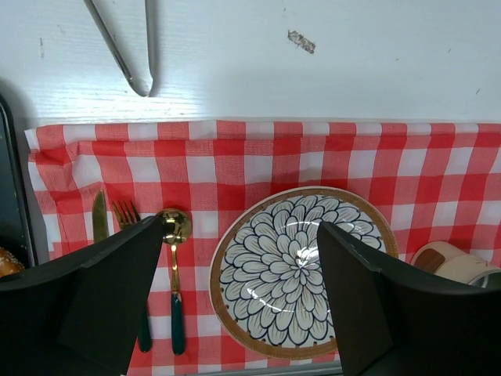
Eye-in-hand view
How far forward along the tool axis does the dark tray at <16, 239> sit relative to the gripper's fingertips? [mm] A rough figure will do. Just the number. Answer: 76
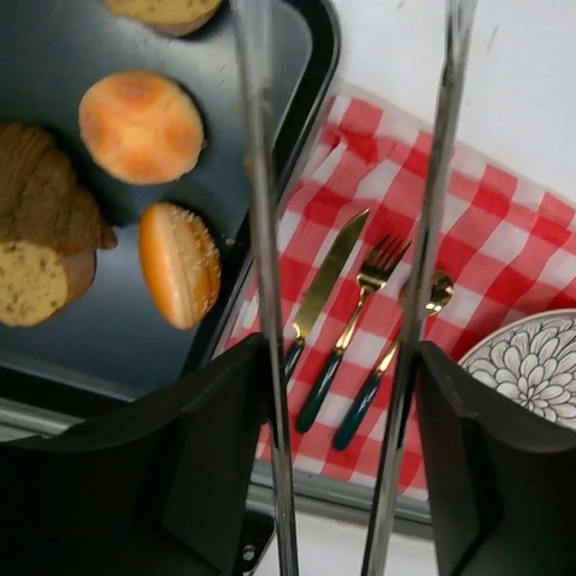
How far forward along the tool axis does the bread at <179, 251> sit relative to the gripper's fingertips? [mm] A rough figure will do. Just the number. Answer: 119
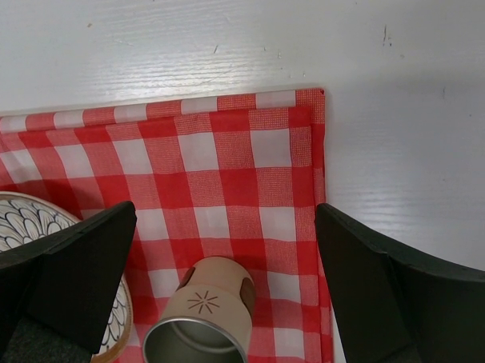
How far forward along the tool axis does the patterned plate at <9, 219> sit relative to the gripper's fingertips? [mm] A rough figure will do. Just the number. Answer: 76
